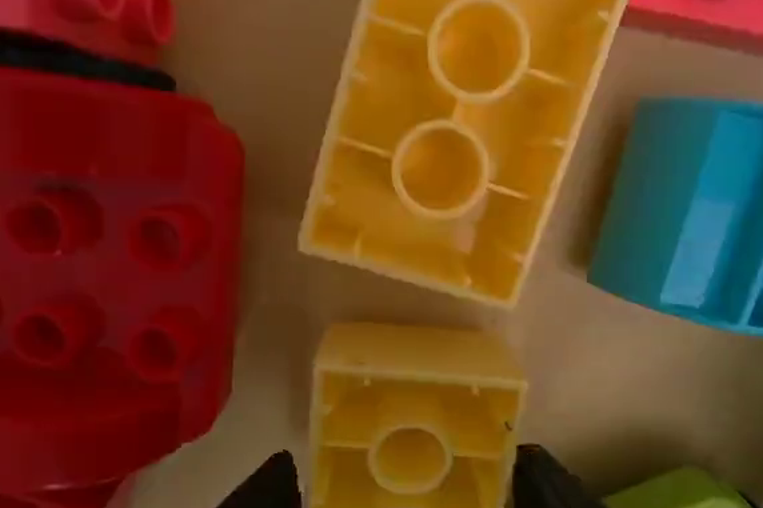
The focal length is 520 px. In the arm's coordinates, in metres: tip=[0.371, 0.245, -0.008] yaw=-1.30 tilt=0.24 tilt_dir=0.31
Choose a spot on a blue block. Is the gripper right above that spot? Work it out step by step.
Blue block: at (710, 216)
Where the gripper would land: (408, 476)
Error right in the picture ≈ 0.045 m
Error up in the picture ≈ 0.048 m
Picture right, in the arm's axes = (cos(yaw), sin(yaw)) = (cos(-1.30), sin(-1.30)) = (0.267, -0.964)
Picture up, in the arm's axes = (-sin(yaw), cos(yaw)) = (0.964, 0.267)
Move = error right × picture right + error up × picture up = 0.045 × (0.267, -0.964) + 0.048 × (0.964, 0.267) = (0.058, -0.031) m
New position = tip + move = (0.371, 0.245) + (0.058, -0.031) = (0.429, 0.214) m
Length of the move = √(0.058² + (-0.031)²) = 0.066 m
Lined up (within 0.02 m)? 0.066 ≥ 0.02, so no
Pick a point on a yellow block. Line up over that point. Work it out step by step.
Yellow block: at (414, 363)
Where the gripper would land: (408, 476)
Error right in the picture ≈ 0.001 m
Error up in the picture ≈ 0.025 m
Picture right, in the arm's axes = (cos(yaw), sin(yaw)) = (cos(-1.30), sin(-1.30)) = (0.267, -0.964)
Picture up, in the arm's axes = (-sin(yaw), cos(yaw)) = (0.964, 0.267)
Move = error right × picture right + error up × picture up = 0.001 × (0.267, -0.964) + 0.025 × (0.964, 0.267) = (0.024, 0.006) m
New position = tip + move = (0.371, 0.245) + (0.024, 0.006) = (0.395, 0.251) m
Length of the move = √(0.024² + 0.006²) = 0.025 m
Lined up already (within 0.02 m)? 0.025 ≥ 0.02, so no
